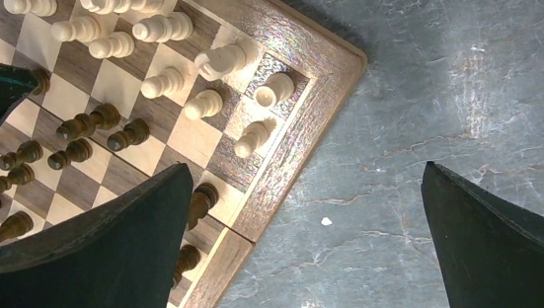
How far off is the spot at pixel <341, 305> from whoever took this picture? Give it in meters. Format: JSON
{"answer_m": 0.323}
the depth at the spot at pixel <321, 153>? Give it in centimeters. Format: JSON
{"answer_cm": 28.5}
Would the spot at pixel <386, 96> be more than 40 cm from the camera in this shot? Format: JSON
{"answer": false}
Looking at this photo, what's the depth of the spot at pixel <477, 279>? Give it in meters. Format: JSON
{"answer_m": 0.101}
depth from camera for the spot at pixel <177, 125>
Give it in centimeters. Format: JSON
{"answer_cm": 28.1}
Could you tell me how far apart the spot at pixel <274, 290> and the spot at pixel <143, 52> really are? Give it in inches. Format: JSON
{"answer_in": 7.8}
